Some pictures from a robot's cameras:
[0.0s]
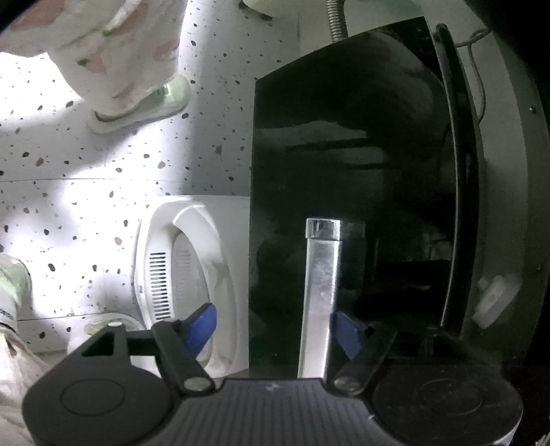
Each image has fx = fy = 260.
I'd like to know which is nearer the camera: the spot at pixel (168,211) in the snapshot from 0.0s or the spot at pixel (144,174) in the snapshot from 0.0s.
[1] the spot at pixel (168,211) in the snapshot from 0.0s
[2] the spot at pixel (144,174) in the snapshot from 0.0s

1

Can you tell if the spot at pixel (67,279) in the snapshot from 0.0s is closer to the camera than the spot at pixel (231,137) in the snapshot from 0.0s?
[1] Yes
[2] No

1

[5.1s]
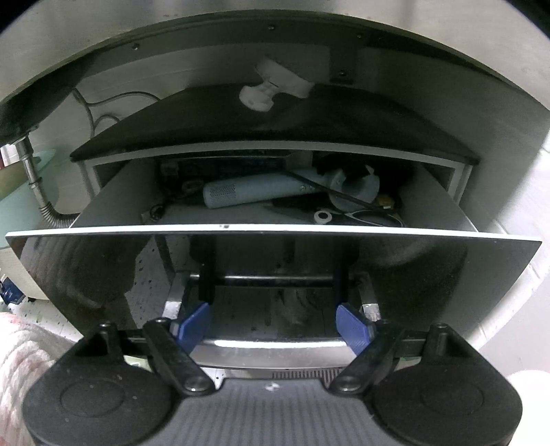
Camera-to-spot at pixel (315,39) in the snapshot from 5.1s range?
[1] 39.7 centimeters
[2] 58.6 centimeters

1

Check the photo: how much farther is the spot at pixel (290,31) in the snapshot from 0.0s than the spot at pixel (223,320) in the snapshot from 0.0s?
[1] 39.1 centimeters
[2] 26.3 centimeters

1

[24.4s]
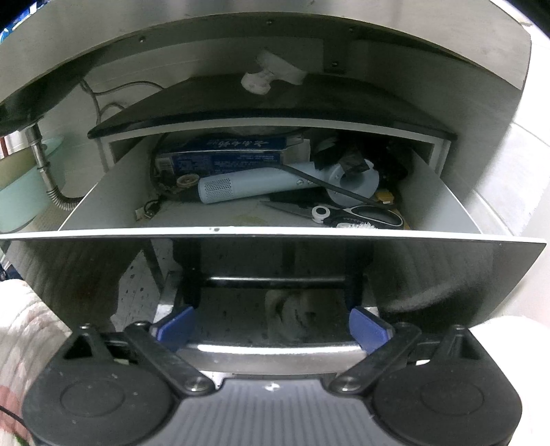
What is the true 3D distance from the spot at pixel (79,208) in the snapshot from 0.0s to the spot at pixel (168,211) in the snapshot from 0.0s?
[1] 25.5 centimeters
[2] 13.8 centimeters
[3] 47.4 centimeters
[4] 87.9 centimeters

1

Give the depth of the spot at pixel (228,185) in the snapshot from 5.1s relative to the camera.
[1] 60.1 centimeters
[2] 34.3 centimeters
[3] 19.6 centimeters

2

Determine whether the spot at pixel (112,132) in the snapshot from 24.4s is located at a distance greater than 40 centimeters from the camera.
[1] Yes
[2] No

2

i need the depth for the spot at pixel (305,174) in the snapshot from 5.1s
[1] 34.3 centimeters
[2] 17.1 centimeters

1

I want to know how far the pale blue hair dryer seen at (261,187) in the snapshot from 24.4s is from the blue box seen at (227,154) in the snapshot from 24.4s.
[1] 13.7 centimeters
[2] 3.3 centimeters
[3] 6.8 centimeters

3

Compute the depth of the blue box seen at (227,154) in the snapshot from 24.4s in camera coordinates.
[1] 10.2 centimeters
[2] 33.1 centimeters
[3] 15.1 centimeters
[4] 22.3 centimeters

2

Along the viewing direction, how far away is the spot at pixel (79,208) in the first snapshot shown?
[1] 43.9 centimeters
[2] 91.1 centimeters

1

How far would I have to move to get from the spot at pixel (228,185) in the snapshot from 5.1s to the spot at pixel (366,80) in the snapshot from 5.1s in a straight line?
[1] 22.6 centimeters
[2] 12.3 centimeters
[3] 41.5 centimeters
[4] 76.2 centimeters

3

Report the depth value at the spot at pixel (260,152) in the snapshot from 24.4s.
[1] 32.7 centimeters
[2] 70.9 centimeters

1

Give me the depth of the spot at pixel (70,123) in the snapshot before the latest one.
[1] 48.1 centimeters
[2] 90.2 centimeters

1

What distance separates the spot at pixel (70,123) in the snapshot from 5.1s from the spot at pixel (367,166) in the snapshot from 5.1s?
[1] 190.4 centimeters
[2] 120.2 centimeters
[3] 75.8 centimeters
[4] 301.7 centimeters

3

